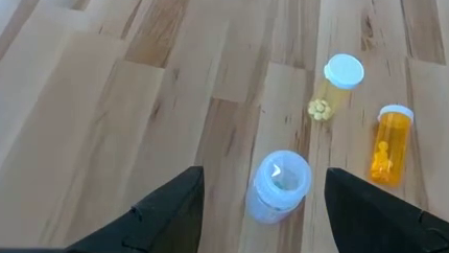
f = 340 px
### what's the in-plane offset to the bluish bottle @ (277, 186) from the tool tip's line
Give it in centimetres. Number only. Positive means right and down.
[1.2, 4.9]

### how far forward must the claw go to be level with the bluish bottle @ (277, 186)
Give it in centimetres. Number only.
8.2

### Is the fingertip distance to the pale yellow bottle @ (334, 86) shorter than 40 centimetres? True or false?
True.

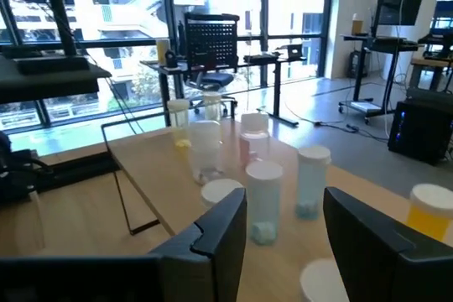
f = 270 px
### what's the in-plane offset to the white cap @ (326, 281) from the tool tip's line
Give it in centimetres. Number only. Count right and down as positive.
[3.2, 9.2]

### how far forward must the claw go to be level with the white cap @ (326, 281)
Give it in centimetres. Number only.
4.5

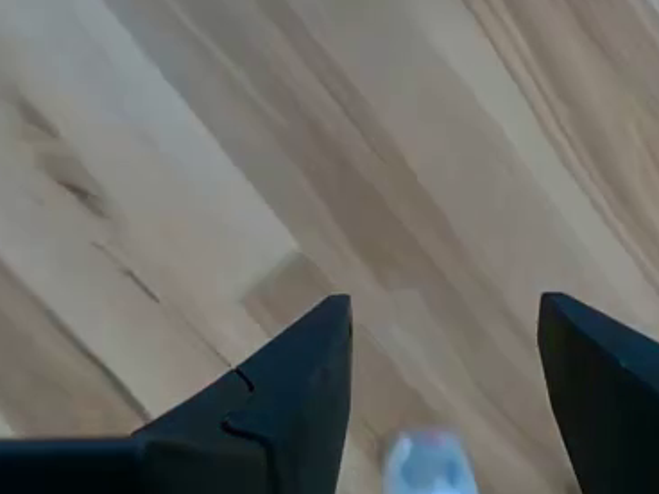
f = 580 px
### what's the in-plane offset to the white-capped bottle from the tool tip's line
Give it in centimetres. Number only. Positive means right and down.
[-0.2, 10.0]

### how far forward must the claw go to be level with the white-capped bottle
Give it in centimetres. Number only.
5.7

